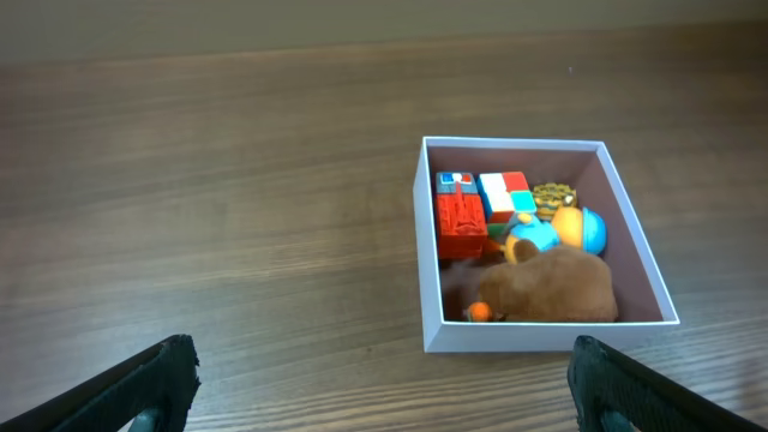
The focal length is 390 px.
Operator: Identify the brown plush toy and give its position relative to the camera as x, y, z in inches, using the axes x right, y forward, z up.
Robot: (5.4, 12.5, -2.3)
